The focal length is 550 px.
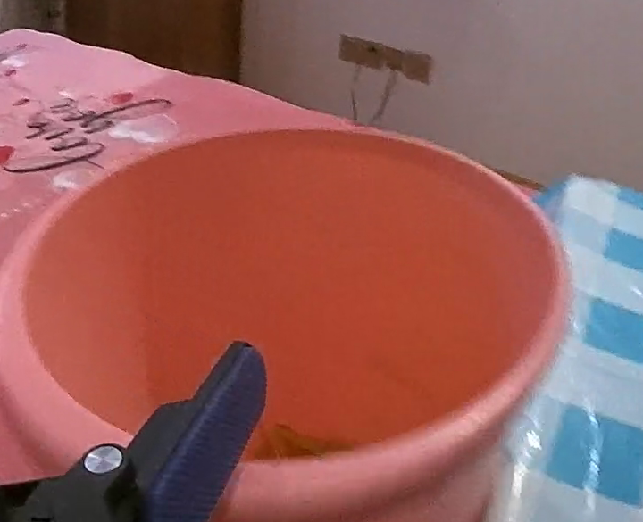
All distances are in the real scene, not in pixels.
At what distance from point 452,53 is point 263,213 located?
57.41 inches

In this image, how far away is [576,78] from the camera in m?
1.36

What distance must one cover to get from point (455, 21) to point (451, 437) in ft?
5.27

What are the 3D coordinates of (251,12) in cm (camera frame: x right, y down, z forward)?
(-30.5, -92.6, 193.5)

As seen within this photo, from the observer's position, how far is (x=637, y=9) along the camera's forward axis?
1.15 metres

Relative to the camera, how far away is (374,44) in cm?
169.7

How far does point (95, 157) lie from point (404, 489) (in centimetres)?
73.2

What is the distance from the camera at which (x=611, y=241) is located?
41.8cm

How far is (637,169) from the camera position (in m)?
1.38

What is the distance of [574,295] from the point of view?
0.36 meters

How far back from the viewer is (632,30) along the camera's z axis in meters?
1.19

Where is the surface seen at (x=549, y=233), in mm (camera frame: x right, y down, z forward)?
(87, -10, 197)

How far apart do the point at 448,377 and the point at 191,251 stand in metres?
0.15

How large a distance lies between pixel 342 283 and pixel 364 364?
0.177 feet

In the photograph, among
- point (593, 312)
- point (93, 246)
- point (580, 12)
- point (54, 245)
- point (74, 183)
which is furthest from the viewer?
point (580, 12)

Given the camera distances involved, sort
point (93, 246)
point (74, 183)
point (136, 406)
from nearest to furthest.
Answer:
point (93, 246) → point (136, 406) → point (74, 183)

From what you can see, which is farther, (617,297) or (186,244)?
(617,297)

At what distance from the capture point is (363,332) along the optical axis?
1.048 ft

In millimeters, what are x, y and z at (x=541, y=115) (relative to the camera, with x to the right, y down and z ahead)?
(641, -429, 1479)

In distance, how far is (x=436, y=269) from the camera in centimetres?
27.5

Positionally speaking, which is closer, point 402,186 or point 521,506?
point 521,506

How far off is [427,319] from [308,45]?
5.770 ft

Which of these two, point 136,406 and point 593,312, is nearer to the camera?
point 136,406
